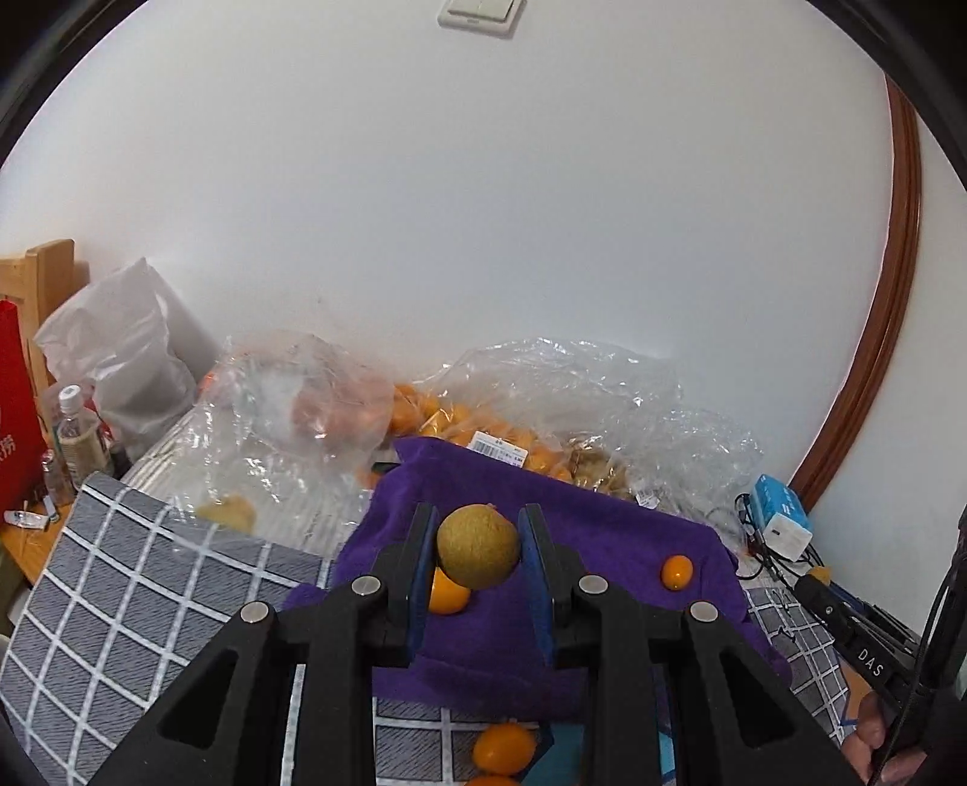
The brown fruit at 478,548 — how wide is it in reality? -> 0.026 metres
what depth is the brown fruit at 478,548 at -> 0.101 metres
